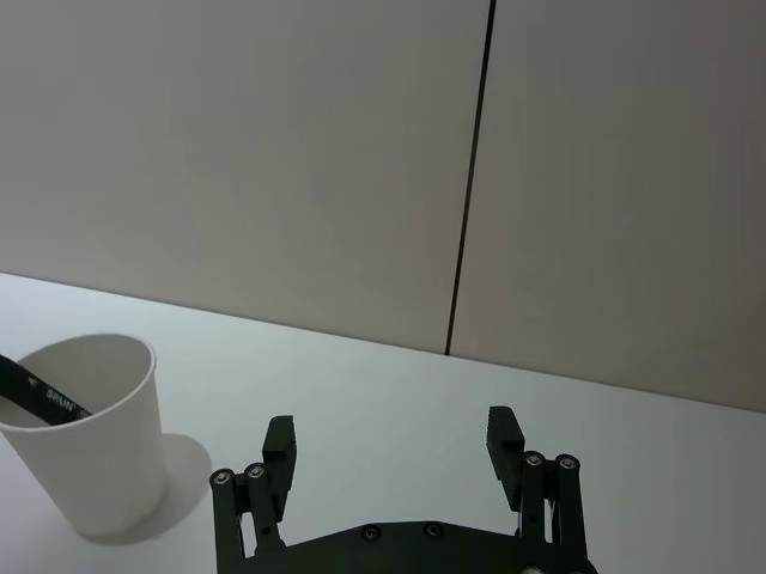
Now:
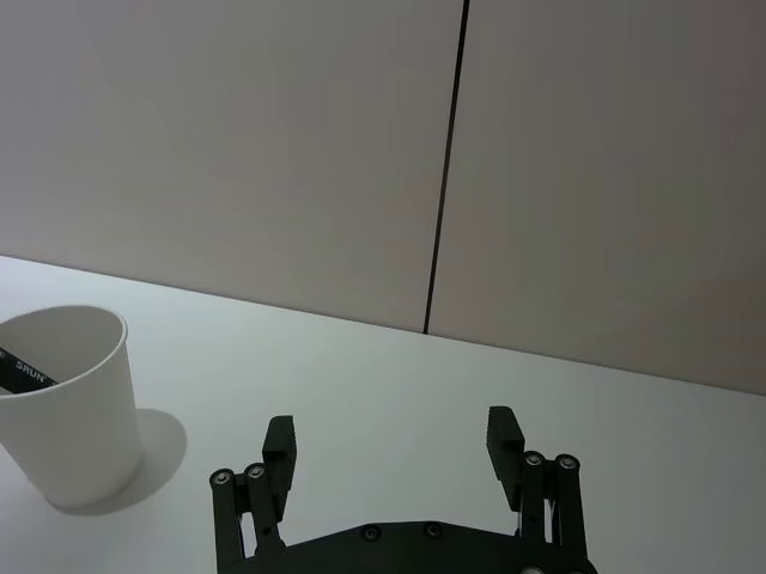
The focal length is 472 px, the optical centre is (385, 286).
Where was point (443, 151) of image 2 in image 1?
[466, 174]
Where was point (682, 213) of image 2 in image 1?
[711, 235]
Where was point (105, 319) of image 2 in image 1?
[134, 348]
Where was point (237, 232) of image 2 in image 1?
[259, 255]
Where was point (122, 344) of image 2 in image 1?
[151, 375]
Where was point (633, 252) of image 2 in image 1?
[660, 275]
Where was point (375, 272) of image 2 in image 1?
[396, 294]
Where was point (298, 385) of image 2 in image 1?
[321, 409]
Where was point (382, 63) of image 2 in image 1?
[405, 89]
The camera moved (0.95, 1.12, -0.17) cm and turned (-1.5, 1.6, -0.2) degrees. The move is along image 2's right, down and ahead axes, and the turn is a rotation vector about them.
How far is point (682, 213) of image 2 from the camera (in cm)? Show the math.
Match in image 1: (711, 235)
Lens distortion: small
Corrected for the turn = (711, 235) rotated by (1.5, -1.6, 0.2) degrees = (693, 225)
Parallax in y = 225 - 213 = 12 px
Pixels from centre = 225 - 286 = -61 px
Depth = (focal length · move down - pixels from centre · move ahead) / parallax = (472 · 1.12 - (-61) · (-0.17)) / 12 = (528.64 - 10.37) / 12 = 518.27 / 12 = 43.2 cm
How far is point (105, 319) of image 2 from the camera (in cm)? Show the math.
Match in image 1: (134, 348)
Lens distortion: small
Corrected for the turn = (134, 348) rotated by (1.5, -1.6, 0.2) degrees = (117, 335)
Parallax in y = 335 - 319 = 16 px
Pixels from centre = 335 - 286 = 49 px
Depth = (focal length · move down - pixels from centre · move ahead) / parallax = (472 · 1.12 - 49 · (-0.17)) / 16 = (528.64 - (-8.33)) / 16 = 536.97 / 16 = 33.6 cm
